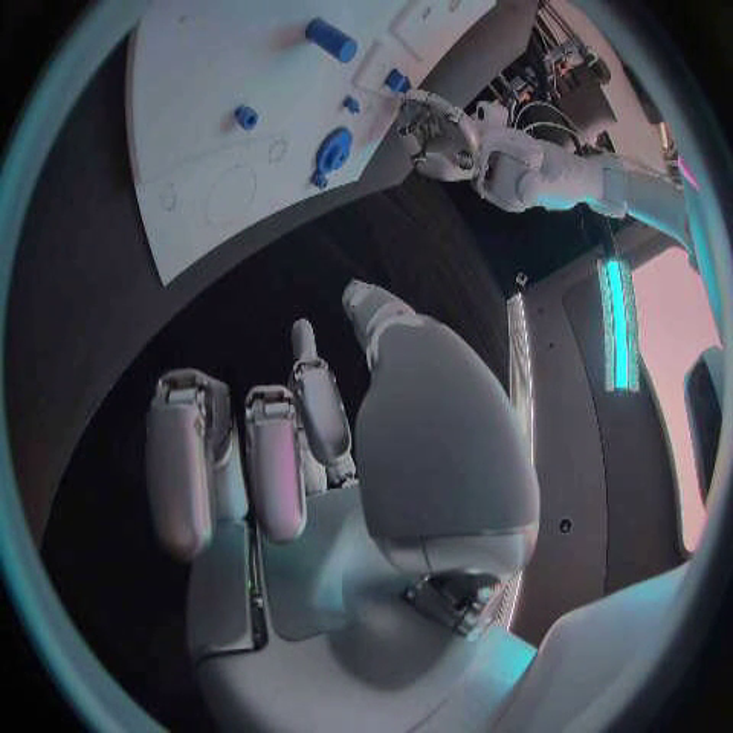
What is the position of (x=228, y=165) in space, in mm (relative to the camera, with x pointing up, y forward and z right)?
(143, 127, -118)

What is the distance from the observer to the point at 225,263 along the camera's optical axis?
25.5 centimetres

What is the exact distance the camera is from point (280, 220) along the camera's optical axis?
0.307 meters

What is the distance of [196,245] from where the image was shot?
0.536ft

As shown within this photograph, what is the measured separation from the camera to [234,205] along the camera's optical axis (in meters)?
0.173

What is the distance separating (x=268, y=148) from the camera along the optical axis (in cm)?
14.9

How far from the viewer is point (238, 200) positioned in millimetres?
174

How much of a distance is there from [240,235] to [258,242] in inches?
1.83

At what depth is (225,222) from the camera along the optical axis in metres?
0.180

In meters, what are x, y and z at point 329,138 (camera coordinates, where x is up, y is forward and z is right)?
(0.237, 0.202, -0.041)

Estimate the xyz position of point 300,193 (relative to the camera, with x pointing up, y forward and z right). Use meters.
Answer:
(0.209, 0.261, -0.092)

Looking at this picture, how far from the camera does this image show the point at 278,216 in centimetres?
29.5

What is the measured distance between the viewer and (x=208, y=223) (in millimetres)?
159

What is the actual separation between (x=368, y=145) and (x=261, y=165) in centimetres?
22.7
